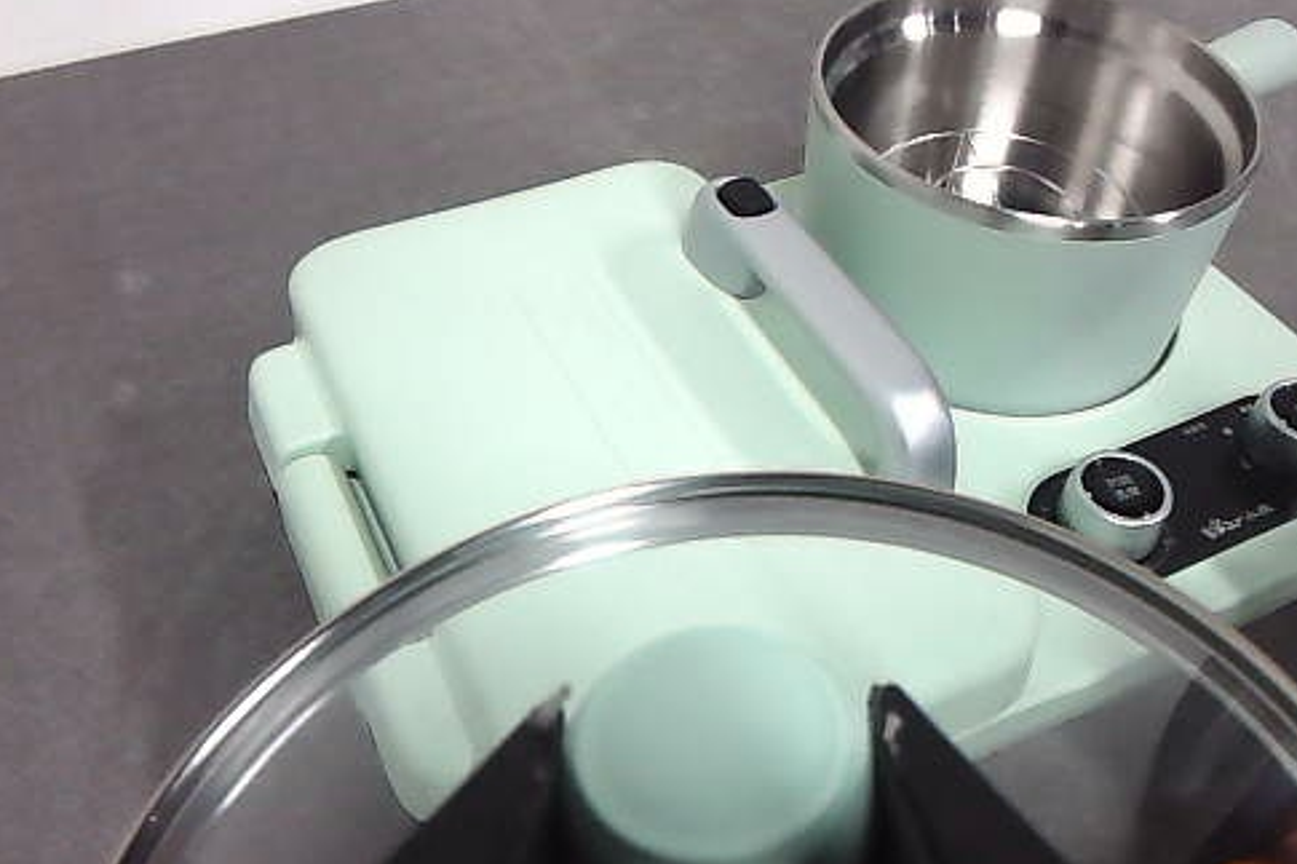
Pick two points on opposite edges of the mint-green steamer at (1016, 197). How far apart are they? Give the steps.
Actual size: about 14.3 cm
Opposite edges: (809, 128), (1210, 262)
Size in pixels = sqrt((1210 - 809)^2 + (262 - 128)^2) = 423 px
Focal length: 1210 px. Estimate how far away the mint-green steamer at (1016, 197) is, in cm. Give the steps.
Distance = focal length * actual size / size in pixels = 1210 * 14.3 / 423 = 40.9 cm
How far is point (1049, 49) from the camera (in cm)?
48.2
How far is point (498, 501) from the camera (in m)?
0.362
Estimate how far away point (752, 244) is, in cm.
39.4
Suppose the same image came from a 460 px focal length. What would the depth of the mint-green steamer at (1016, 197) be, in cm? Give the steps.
Distance = focal length * actual size / size in pixels = 460 * 14.3 / 423 = 15.6 cm
